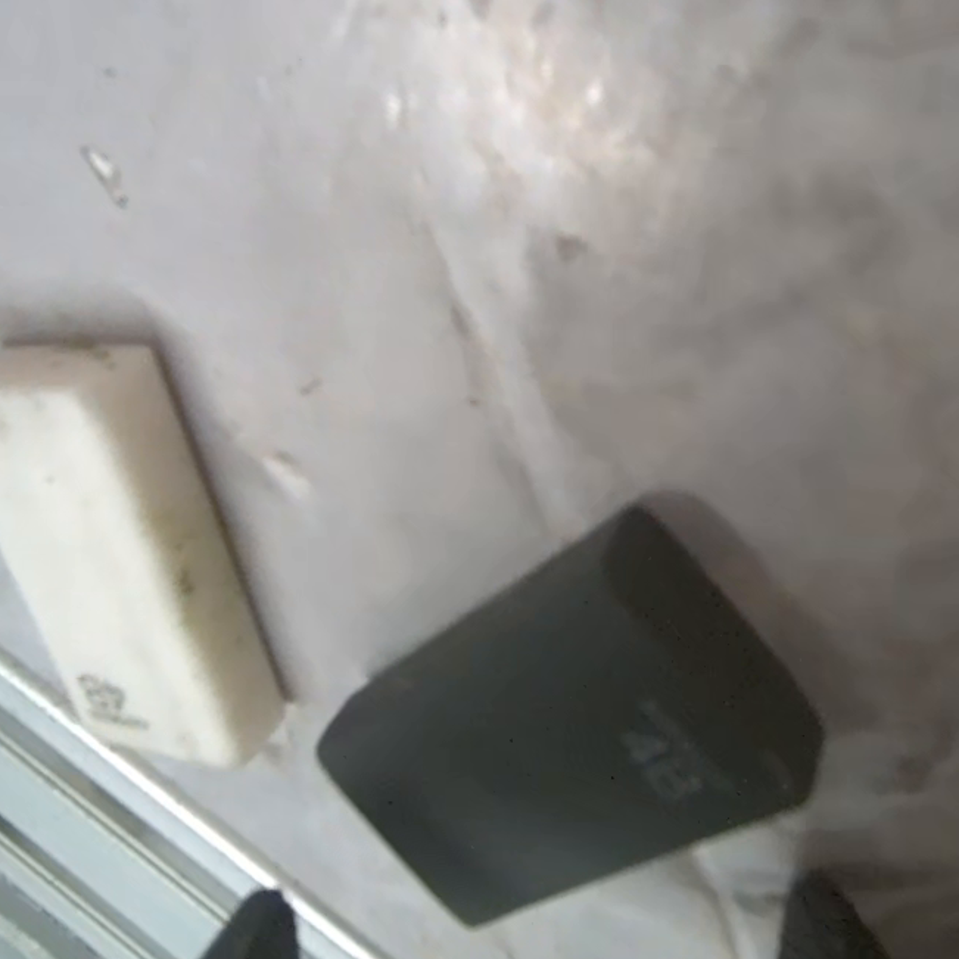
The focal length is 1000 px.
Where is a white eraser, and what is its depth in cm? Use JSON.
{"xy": [58, 423], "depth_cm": 9.4}
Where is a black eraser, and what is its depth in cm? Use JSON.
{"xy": [598, 724], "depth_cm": 8.2}
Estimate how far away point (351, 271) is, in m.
0.084
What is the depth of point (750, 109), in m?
0.065
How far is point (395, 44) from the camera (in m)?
0.073
